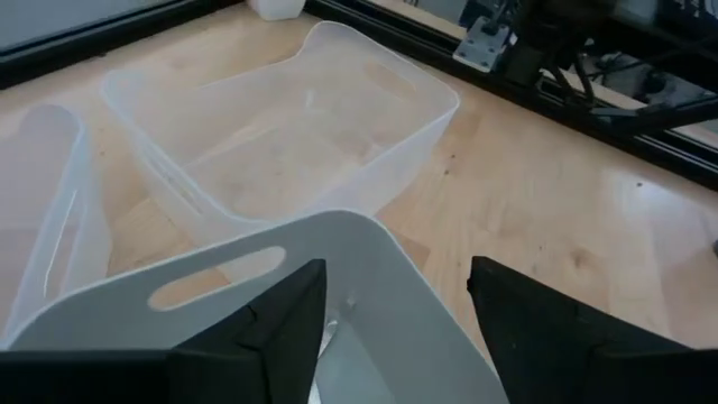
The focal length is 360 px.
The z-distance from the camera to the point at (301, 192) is 28.1 cm.
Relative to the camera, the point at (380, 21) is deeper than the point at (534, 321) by 41.8 cm.
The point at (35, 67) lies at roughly 29.6 cm from the camera.
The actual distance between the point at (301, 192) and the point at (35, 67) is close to 24.6 cm.
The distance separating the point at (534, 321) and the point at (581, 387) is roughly 1.5 cm.
